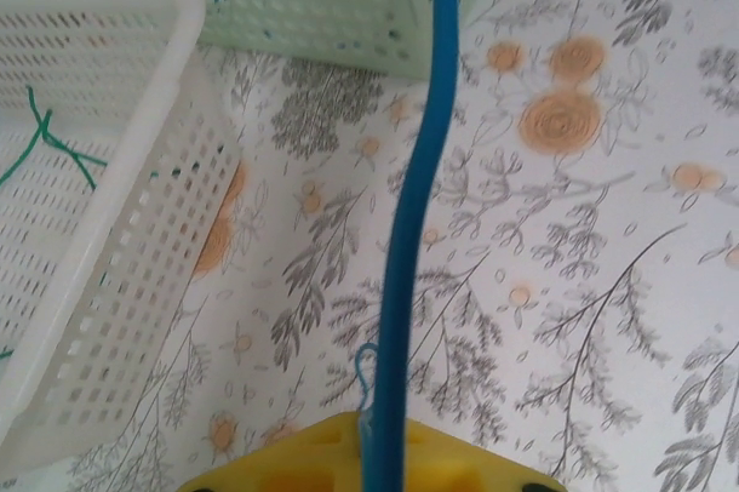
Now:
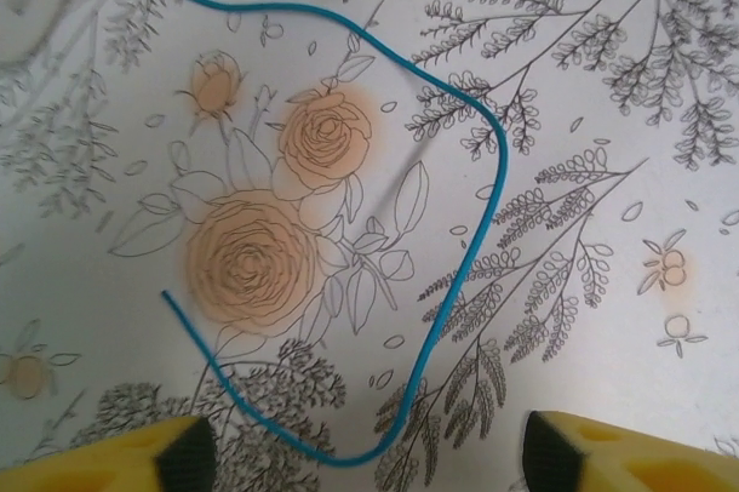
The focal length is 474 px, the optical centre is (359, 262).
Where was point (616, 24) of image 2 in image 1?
[427, 364]
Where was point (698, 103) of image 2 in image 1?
[479, 405]
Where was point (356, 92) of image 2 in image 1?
[297, 426]
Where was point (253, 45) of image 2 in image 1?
[240, 404]
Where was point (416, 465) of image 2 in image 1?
out of view
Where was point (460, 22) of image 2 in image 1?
[346, 375]
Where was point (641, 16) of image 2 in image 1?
[439, 357]
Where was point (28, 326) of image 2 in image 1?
out of view
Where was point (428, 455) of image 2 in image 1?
out of view
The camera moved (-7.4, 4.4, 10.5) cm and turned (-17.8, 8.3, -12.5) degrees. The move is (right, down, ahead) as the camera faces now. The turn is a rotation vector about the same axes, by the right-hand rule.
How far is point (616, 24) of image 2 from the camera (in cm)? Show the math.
Match in image 1: (427, 364)
Lens distortion: small
Without the rotation = (427, 364) rotated by (17.8, -8.3, 12.5) degrees = (350, 220)
Shift in x = 350 - 616 = -266 px
Pixels from centre = 350 - 359 = -9 px
Depth = (focal length * move right - pixels from centre * move ahead) / shift = (474 * (-7.4) - (-9) * 10.5) / (-266) = (-3507.6 - (-94.5)) / (-266) = -3413.1 / (-266) = 12.8 cm
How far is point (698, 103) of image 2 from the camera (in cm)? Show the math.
Match in image 1: (479, 405)
Lens distortion: small
Without the rotation = (479, 405) rotated by (17.8, -8.3, 12.5) degrees = (388, 267)
Shift in x = 388 - 698 = -310 px
Pixels from centre = 388 - 359 = 29 px
Depth = (focal length * move right - pixels from centre * move ahead) / shift = (474 * (-7.4) - 29 * 10.5) / (-310) = (-3507.6 - 304.5) / (-310) = -3812.1 / (-310) = 12.3 cm
